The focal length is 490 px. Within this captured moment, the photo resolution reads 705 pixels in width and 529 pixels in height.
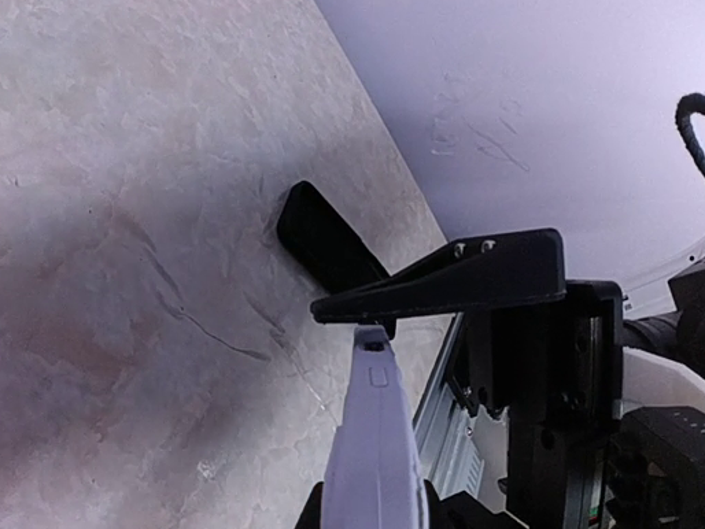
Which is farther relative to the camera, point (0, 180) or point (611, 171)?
point (611, 171)

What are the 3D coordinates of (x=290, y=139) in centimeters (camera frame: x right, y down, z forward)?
(-5.7, -11.4, 43.1)

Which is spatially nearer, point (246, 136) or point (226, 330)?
point (226, 330)

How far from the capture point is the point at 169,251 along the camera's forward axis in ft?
0.873

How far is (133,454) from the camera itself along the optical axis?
0.199m

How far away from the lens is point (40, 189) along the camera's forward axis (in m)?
0.204

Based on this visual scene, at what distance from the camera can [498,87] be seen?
668 millimetres

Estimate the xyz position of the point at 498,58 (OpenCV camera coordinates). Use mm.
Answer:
(215, -306, 651)

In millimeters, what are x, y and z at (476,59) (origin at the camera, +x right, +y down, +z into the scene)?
(184, -306, 663)

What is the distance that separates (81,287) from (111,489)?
0.096m

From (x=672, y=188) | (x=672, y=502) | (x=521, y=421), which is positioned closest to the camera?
(x=672, y=502)

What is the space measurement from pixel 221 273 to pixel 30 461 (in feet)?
0.547

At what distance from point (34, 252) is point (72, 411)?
0.075 metres

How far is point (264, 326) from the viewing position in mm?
312

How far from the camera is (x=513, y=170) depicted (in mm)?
706

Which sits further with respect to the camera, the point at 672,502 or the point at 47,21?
the point at 47,21

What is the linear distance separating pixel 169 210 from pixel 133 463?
0.149 meters

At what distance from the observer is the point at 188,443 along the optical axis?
228 mm

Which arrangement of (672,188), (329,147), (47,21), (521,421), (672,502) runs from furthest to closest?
1. (672,188)
2. (329,147)
3. (47,21)
4. (521,421)
5. (672,502)

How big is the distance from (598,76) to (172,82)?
1.922ft

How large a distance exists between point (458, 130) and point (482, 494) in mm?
515

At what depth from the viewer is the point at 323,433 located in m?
0.318

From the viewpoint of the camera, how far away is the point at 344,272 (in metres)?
0.411
